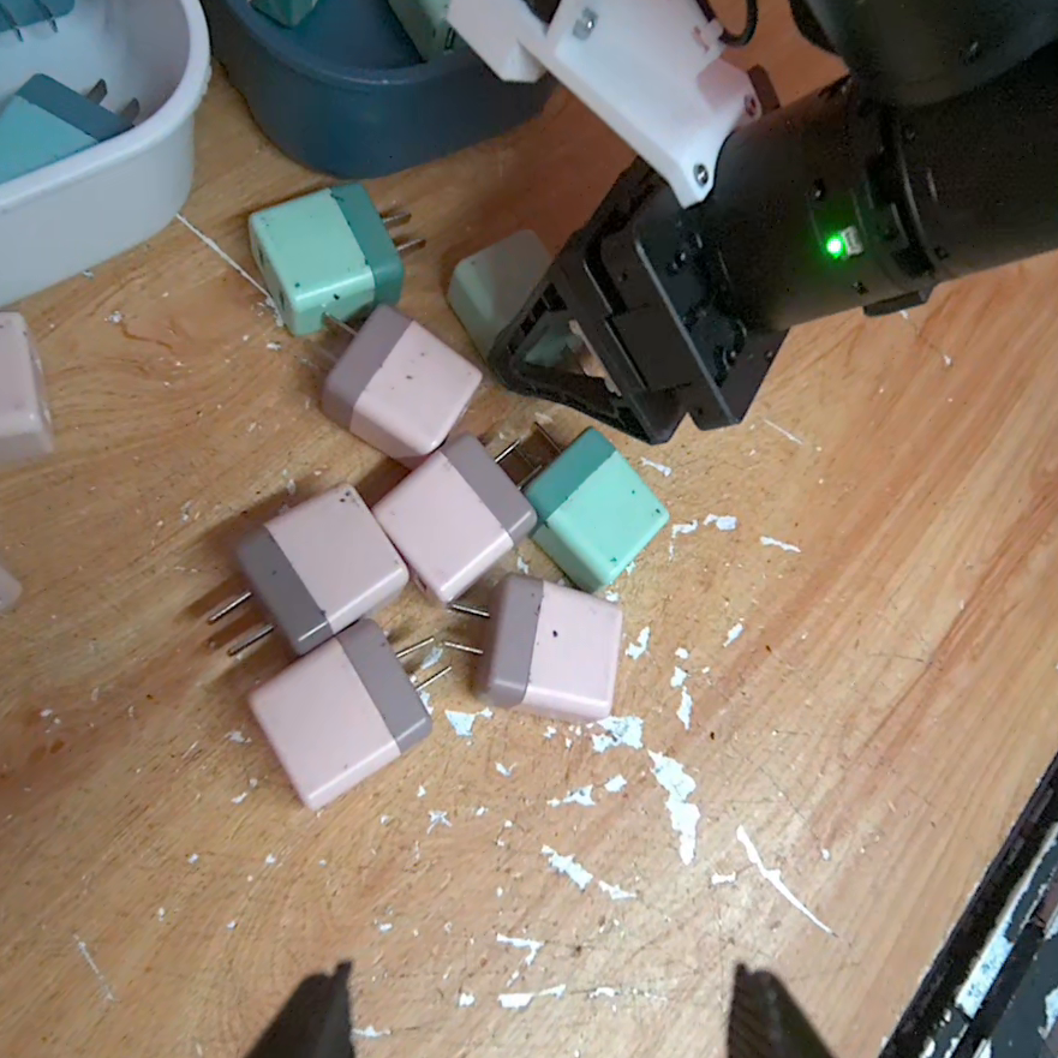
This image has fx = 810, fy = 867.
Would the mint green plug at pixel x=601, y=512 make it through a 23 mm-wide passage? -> no
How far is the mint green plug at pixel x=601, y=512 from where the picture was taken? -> 295 mm
